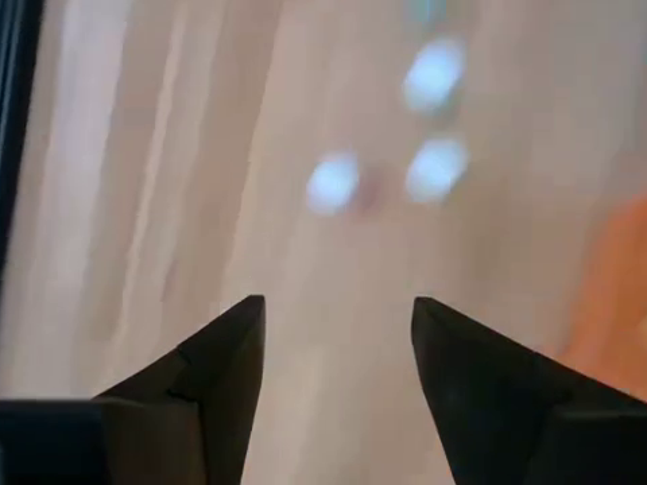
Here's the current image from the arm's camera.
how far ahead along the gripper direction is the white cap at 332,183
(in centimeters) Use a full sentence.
In the gripper's forward direction, the gap from the tips to the white cap at 332,183 measures 15.8 cm.
